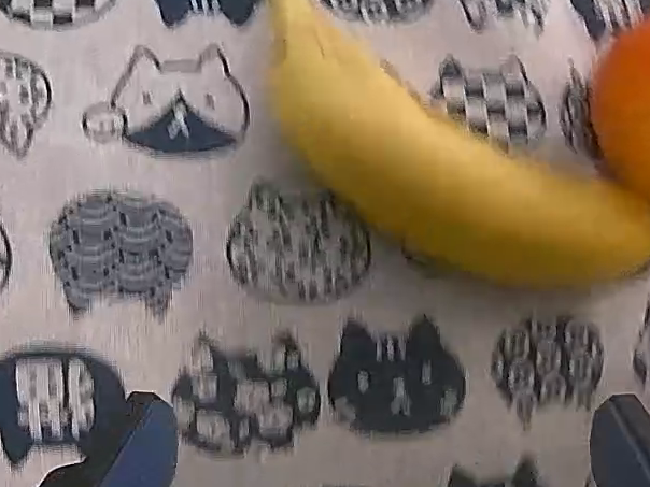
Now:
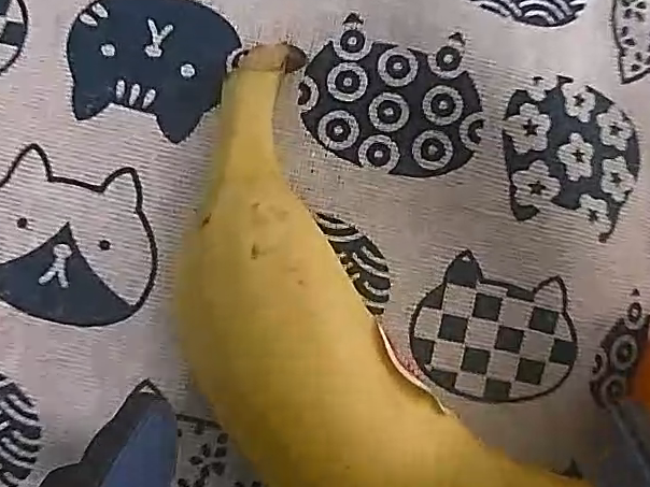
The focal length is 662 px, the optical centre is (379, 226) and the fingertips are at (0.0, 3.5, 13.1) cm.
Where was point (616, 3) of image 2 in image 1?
out of view
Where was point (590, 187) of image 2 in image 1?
[517, 4]
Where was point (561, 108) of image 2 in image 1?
out of view
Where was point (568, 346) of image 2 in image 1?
[537, 107]
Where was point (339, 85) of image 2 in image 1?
out of view
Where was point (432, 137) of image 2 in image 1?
out of view
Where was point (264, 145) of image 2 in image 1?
[305, 5]
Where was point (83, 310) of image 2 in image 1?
[204, 143]
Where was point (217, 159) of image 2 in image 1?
[278, 22]
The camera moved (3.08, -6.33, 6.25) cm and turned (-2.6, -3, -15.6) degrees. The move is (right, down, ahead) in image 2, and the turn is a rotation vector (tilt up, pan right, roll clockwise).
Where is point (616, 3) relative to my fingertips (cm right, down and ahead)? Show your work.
Match in image 1: out of view, so can't triangulate
Depth by eye ~ 15.7 cm
Right of the camera ~ 6.1 cm
Down from the camera ~ -5.8 cm
From the fingertips = (right, down, depth) - fingertips = (6.1, -5.8, 15.7) - (0.0, 3.5, 13.1) = (6.1, -9.3, 2.6) cm
Between the fingers? no
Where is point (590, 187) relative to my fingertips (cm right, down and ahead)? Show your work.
Match in image 1: (517, 4)
Lens distortion: too large to triangulate
Depth by eye ~ 15.6 cm
Right of the camera = (x - centre x) * depth / focal length = (590 - 379) * 15.6 / 662 = 5.0 cm
Down from the camera = (y - centre y) * depth / focal length = (187 - 226) * 15.6 / 662 = -0.9 cm
From the fingertips = (right, down, depth) - fingertips = (5.0, -0.9, 15.6) - (0.0, 3.5, 13.1) = (5.0, -4.4, 2.5) cm
Between the fingers? no
